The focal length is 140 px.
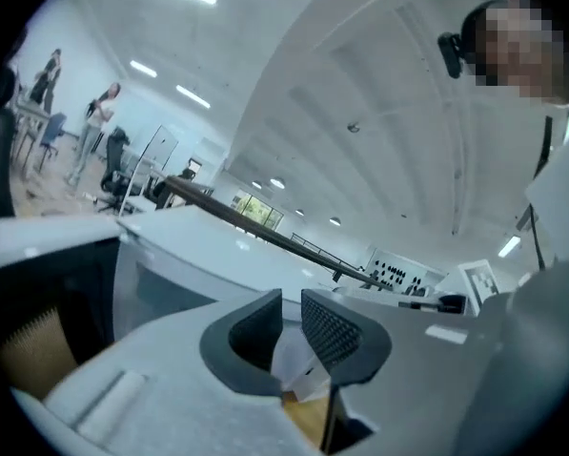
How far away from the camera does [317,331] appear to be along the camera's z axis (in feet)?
0.29

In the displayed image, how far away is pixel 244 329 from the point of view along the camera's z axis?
0.231ft

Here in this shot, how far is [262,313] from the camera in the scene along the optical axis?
0.09m

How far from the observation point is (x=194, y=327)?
0.06 metres

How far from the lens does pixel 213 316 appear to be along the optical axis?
6.9cm

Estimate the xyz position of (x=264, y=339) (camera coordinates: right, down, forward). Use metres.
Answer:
(-0.015, 0.078, 0.088)

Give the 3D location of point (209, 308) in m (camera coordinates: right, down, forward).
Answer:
(-0.045, 0.049, 0.076)

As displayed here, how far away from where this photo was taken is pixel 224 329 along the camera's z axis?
5.9 centimetres

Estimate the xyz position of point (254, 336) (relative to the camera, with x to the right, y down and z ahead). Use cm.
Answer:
(-1.9, 6.7, 7.8)

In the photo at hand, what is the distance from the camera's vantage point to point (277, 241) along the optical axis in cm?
89.8

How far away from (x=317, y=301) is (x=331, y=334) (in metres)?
0.02

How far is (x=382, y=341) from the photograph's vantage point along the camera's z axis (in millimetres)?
43

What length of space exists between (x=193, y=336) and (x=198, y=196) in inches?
29.59

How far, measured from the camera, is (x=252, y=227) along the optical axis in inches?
31.79
